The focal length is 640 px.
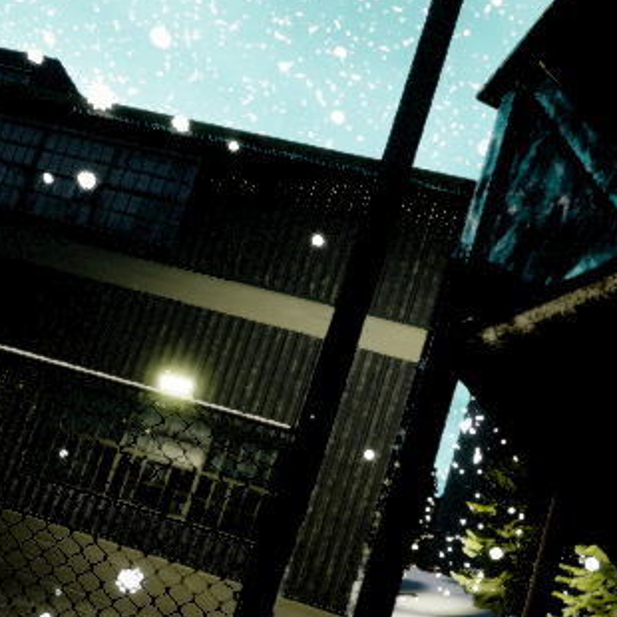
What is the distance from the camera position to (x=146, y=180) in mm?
10557

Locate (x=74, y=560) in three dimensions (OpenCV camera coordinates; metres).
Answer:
(-3.16, 3.45, 8.41)

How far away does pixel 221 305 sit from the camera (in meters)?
9.42

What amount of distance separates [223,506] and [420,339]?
3546 millimetres

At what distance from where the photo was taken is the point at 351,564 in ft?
25.5

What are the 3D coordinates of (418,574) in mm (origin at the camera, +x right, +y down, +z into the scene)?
(6907, 16441, 36668)

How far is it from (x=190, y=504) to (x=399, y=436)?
120 inches

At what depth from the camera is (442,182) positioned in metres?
9.38

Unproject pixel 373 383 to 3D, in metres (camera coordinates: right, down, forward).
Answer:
(0.91, 1.06, 8.61)

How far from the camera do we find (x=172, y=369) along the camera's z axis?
9.18 m

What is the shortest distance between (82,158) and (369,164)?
4554mm

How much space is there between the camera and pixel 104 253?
10038mm

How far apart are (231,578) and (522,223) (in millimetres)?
7191

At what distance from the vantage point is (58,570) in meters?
8.39

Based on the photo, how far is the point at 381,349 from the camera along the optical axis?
8.77 m

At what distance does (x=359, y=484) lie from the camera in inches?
320

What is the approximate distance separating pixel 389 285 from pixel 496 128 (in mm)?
6501
